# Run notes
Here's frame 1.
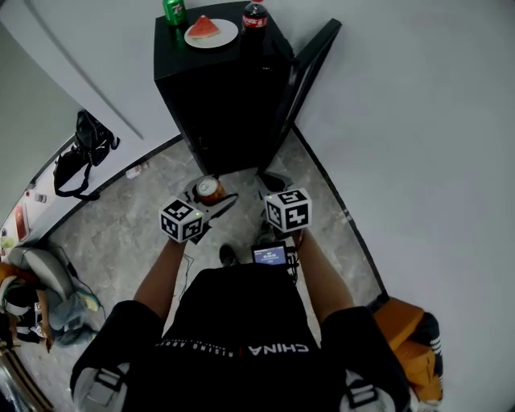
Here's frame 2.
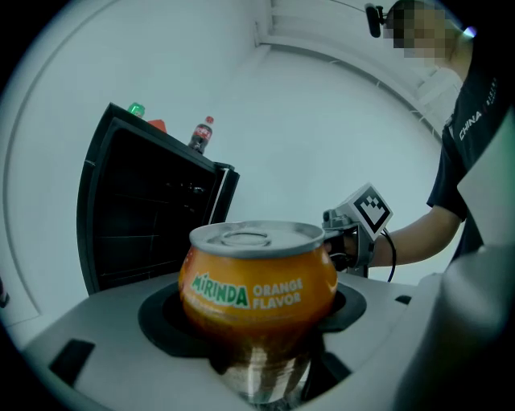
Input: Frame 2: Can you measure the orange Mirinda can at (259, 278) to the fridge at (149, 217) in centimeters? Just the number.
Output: 66.6
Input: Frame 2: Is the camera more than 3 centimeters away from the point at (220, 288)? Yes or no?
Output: yes
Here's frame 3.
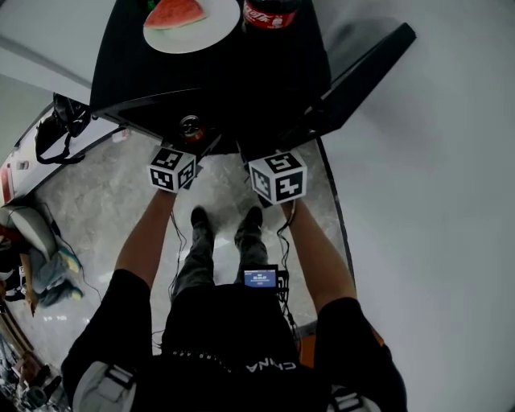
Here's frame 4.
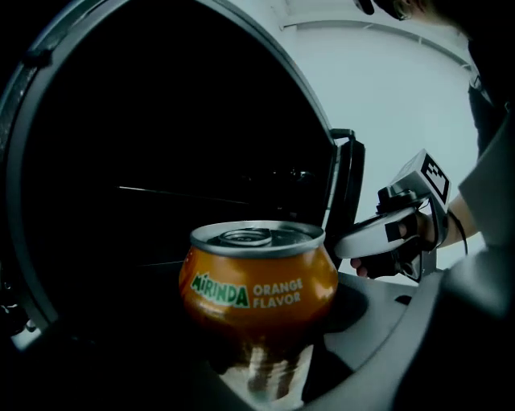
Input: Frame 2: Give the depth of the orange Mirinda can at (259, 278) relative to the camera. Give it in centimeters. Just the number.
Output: 6.3
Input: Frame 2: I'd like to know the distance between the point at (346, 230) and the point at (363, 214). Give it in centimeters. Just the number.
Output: 3.2
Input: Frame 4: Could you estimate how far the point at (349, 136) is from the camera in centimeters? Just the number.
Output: 19.6
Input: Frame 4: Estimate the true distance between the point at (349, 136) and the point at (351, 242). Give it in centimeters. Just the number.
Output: 22.5
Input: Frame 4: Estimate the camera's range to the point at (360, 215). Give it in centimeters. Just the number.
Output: 45.0
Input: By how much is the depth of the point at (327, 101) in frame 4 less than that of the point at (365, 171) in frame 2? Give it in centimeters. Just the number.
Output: 14.2
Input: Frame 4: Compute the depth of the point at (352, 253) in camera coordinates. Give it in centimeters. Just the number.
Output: 10.0
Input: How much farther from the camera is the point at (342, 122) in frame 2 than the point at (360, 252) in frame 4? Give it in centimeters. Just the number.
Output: 56.0
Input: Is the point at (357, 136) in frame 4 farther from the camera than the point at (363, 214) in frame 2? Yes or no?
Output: yes
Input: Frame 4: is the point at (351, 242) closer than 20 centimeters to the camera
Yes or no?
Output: yes
